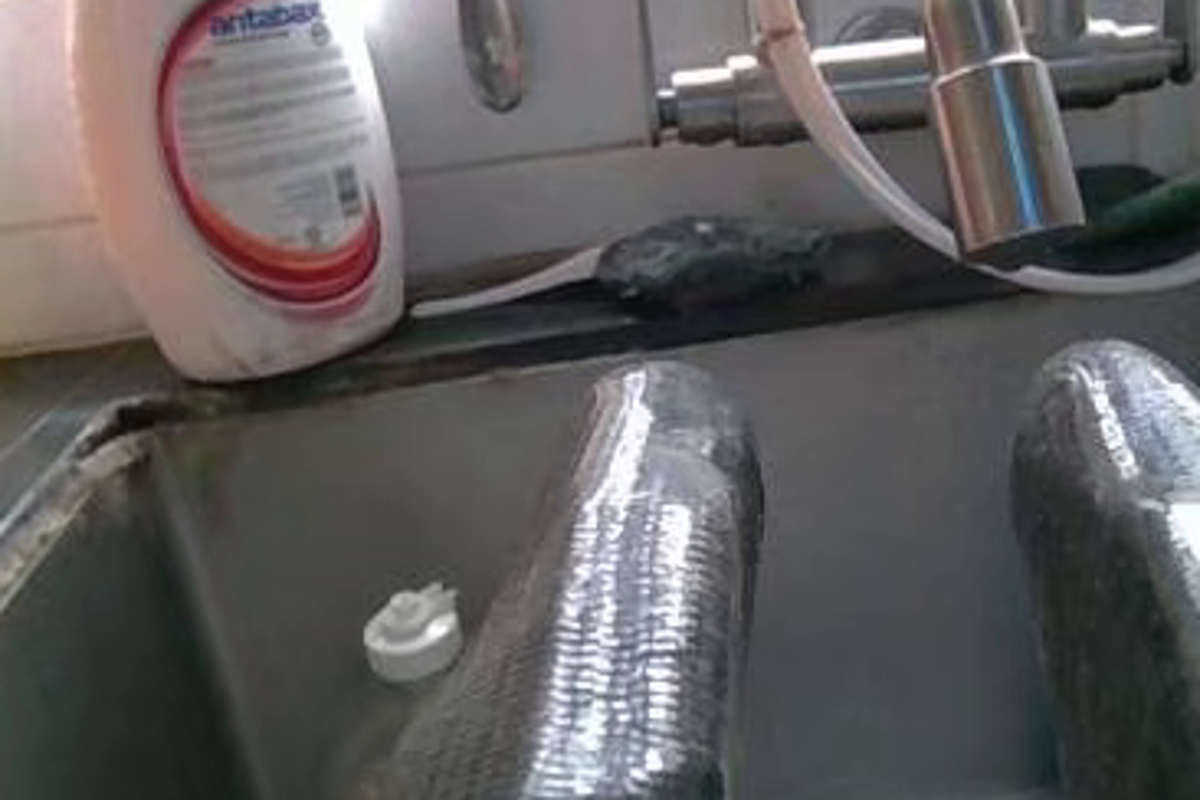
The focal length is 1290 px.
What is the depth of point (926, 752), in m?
0.476
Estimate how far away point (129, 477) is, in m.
0.381
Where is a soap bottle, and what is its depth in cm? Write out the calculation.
Pixel: (237, 145)
Edges: (72, 94), (355, 23)
Apparent size = sqrt((355 - 72)**2 + (94 - 23)**2) = 292 px
True size ~ 8.5 cm
Depth = focal length * true size / apparent size = 1290 * 8.5 / 292 = 37.6 cm
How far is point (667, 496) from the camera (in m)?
0.077
